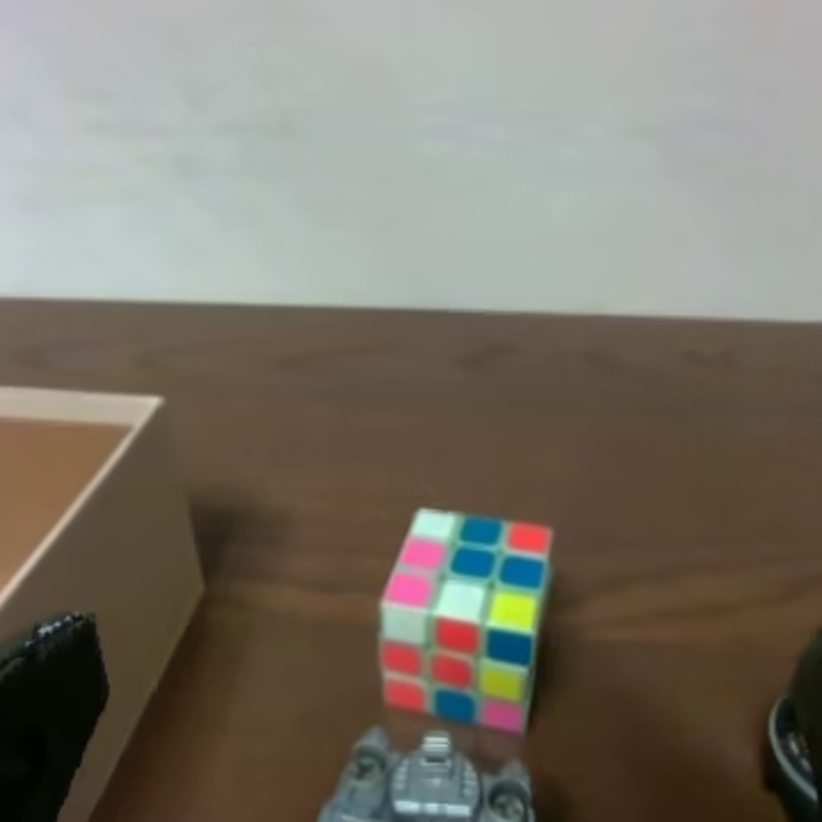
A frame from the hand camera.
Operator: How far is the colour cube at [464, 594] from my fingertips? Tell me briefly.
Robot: Close to 17.0 centimeters.
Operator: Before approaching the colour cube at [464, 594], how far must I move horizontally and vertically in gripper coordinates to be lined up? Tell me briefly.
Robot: You'd move 0.8 centimeters right and 9.8 centimeters down.
